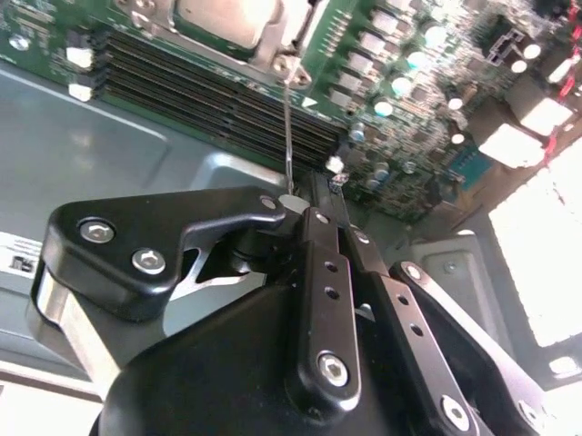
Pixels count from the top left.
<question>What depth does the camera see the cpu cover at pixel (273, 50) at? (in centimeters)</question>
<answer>~17.3 centimeters</answer>
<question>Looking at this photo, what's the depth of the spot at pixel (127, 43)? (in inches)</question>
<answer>~7.2 inches</answer>
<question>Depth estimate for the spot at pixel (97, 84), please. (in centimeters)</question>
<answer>~18.9 centimeters</answer>
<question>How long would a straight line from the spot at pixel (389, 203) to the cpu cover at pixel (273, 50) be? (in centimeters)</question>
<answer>~12.7 centimeters</answer>
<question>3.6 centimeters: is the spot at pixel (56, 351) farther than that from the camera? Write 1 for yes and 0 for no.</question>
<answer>1</answer>
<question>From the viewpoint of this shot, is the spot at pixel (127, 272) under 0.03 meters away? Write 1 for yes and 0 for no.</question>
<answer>0</answer>
